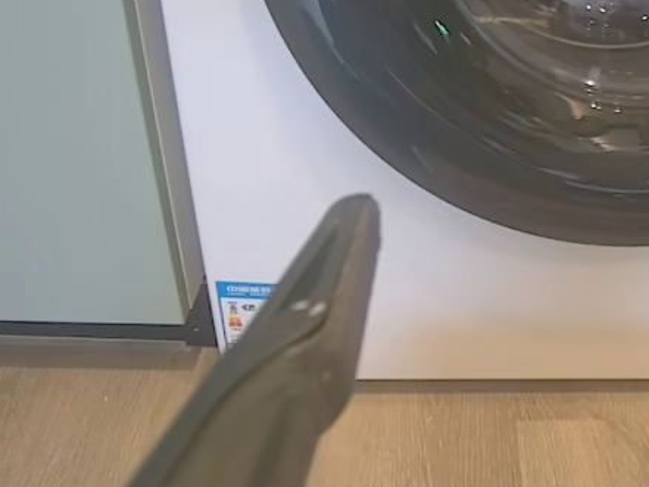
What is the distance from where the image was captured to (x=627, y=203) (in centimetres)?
46.4

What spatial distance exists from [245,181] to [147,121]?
0.241 feet

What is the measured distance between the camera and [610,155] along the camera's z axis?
1.491 ft

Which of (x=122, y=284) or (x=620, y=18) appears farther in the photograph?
(x=122, y=284)

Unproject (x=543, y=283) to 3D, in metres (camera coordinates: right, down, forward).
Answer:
(0.172, 0.035, 0.570)

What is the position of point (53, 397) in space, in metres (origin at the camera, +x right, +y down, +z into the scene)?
(-0.223, 0.128, 0.735)

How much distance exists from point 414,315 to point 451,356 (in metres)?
0.062

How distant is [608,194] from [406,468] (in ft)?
0.994

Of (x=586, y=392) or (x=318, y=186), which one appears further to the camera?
(x=586, y=392)

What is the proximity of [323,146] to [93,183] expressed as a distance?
0.550 ft

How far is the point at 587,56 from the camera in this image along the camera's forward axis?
1.454ft

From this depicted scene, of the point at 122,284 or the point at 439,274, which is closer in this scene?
the point at 439,274

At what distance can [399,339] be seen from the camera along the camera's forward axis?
0.632m

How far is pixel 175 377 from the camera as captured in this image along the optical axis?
74.2 cm

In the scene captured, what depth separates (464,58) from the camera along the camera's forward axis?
0.441 m

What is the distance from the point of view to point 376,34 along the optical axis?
42.4 cm

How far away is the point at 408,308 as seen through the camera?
0.605 m

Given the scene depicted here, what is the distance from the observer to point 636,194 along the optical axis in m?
0.461

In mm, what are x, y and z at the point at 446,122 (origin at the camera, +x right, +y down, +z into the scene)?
(74, -75, 453)

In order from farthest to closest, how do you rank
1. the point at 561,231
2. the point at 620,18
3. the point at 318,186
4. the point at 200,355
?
1. the point at 200,355
2. the point at 318,186
3. the point at 561,231
4. the point at 620,18

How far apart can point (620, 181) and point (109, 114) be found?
342 mm

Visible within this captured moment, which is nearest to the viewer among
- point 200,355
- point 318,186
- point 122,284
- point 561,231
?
point 561,231

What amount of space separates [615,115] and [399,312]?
249 mm
